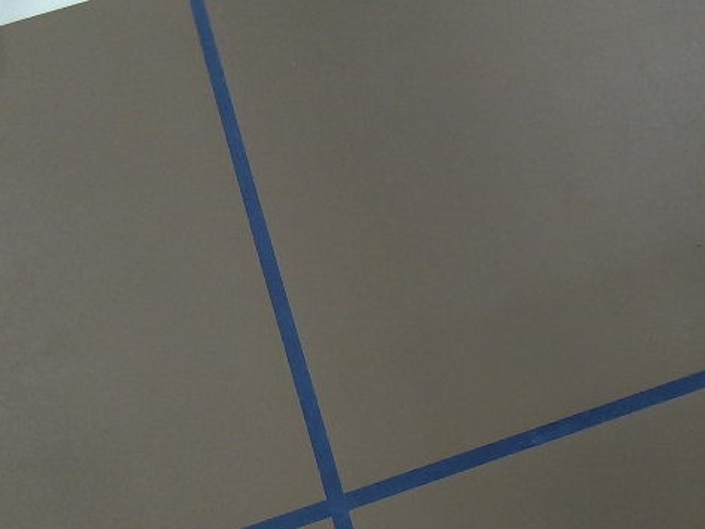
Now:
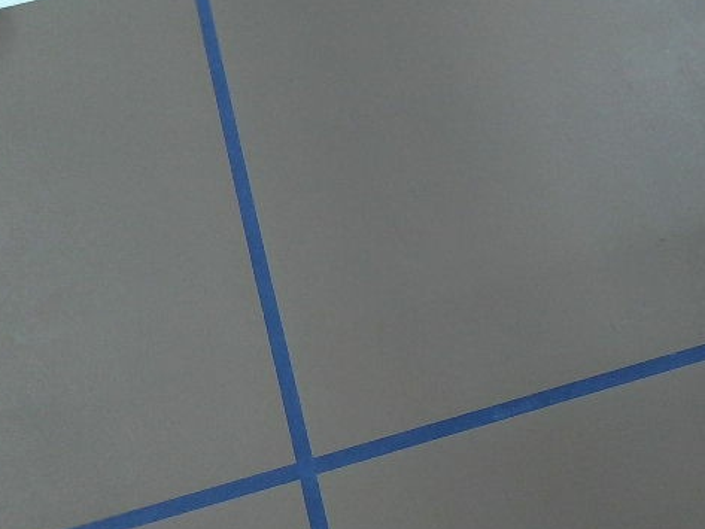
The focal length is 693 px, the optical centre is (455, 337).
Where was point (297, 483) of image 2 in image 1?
[328, 521]
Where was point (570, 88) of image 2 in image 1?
[593, 87]
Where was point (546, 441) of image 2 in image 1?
[588, 466]
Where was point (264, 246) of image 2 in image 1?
[280, 269]
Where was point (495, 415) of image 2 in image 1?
[533, 439]
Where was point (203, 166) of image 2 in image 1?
[212, 186]
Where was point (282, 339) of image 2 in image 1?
[304, 367]
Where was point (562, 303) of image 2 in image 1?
[597, 317]
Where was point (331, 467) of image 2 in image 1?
[364, 502]
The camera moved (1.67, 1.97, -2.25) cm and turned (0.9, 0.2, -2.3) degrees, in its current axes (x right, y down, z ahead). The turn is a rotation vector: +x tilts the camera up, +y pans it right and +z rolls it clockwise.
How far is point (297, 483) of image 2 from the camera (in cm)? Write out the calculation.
Same point in image 1: (328, 521)
Lens distortion: small
With the camera's turn undone = (328, 521) rotated by (-0.9, -0.2, 2.3) degrees = (317, 527)
Shift in y = 527 - 483 = 44 px
Pixels from centre = 527 - 337 = 190 px
Depth = (focal length × move down - pixels from centre × move ahead) / shift = (693 × 1.97 - 190 × (-2.25)) / 44 = (1365.21 - (-427.5)) / 44 = 1792.71 / 44 = 40.7 cm
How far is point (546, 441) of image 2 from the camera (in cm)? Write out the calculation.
Same point in image 1: (588, 466)
Lens distortion: small
With the camera's turn undone = (588, 466) rotated by (-0.9, -0.2, 2.3) degrees = (580, 482)
Shift in y = 482 - 441 = 41 px
Pixels from centre = 482 - 337 = 145 px
Depth = (focal length × move down - pixels from centre × move ahead) / shift = (693 × 1.97 - 145 × (-2.25)) / 41 = (1365.21 - (-326.25)) / 41 = 1691.46 / 41 = 41.3 cm
